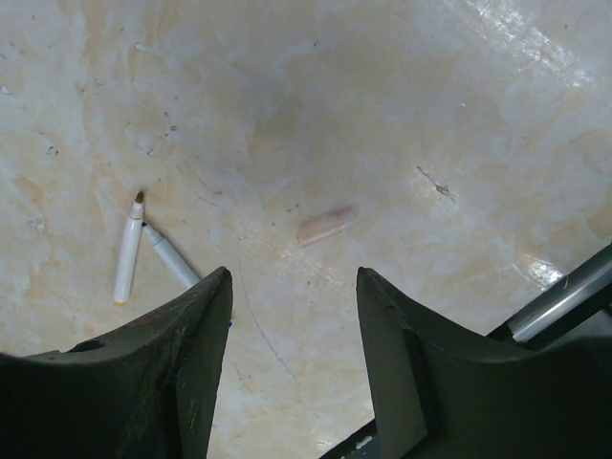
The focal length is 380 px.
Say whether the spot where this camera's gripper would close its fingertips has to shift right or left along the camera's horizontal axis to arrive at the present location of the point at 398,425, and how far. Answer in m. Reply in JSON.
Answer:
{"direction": "right", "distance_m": 0.027}

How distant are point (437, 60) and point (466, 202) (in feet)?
0.228

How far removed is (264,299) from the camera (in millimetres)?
237

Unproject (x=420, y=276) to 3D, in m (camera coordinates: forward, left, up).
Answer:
(0.212, -0.065, -0.025)

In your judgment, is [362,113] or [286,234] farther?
[286,234]

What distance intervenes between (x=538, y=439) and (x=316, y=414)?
0.261m

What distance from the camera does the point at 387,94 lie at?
0.562ft

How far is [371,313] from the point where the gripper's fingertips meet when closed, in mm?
37

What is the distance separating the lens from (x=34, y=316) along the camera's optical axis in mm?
277

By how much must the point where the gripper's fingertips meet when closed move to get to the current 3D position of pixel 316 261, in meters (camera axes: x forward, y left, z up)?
(0.069, -0.010, 0.003)

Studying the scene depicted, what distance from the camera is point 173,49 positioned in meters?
0.176

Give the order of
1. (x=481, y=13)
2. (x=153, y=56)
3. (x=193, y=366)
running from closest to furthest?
(x=193, y=366) → (x=481, y=13) → (x=153, y=56)

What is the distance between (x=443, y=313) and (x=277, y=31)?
0.175 m

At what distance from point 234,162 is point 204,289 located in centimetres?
9.3

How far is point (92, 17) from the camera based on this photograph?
0.175 meters

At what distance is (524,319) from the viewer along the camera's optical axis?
0.213 m

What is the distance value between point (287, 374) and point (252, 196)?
0.135m

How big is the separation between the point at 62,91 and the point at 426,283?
0.222m

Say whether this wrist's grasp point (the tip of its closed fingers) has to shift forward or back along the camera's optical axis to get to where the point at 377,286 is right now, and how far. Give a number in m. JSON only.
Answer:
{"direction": "back", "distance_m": 0.023}

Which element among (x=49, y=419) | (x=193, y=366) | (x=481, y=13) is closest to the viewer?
(x=49, y=419)

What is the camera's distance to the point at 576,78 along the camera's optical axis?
0.515ft

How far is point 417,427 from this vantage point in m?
0.078

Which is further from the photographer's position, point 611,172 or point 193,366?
point 611,172

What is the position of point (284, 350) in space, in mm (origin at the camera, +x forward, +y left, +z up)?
(254, 14, -80)

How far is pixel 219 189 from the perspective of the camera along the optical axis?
206 mm

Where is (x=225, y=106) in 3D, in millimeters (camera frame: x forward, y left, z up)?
(185, 40, 62)
